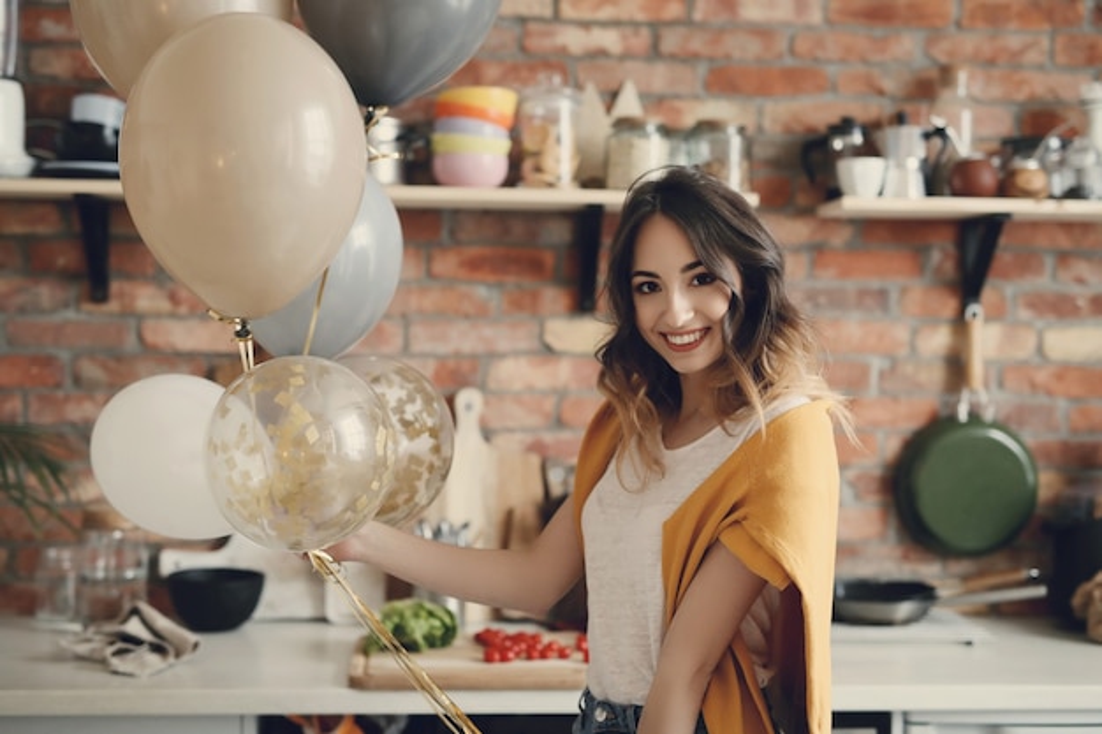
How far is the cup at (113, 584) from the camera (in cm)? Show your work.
Opposite edges: (112, 531), (112, 619)
Real span ≈ 17.6 cm
Span in pixels = 619 − 531 = 88 px
Focal length ≈ 1200 px
Distance from the camera = focal length × real span ÷ span in pixels = 1200 × 17.6 ÷ 88 = 240.0 cm
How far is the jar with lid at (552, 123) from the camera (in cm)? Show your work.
Opposite edges: (552, 73), (550, 187)
Real span ≈ 22.7 cm
Span in pixels = √((552 − 550)² + (187 − 73)²) = 114 px
Distance from the camera = focal length × real span ÷ span in pixels = 1200 × 22.7 ÷ 114 = 238.9 cm
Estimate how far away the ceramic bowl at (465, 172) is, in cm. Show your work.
Opposite edges: (431, 168), (508, 170)
Real span ≈ 14.9 cm
Span in pixels = √((508 − 431)² + (170 − 168)²) = 77 px
Distance from the camera = focal length × real span ÷ span in pixels = 1200 × 14.9 ÷ 77 = 232.2 cm
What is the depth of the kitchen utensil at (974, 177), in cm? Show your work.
Opposite edges: (949, 177), (999, 177)
Real span ≈ 10.0 cm
Span in pixels = 999 − 949 = 50 px
Distance from the camera = focal length × real span ÷ span in pixels = 1200 × 10.0 ÷ 50 = 240.0 cm
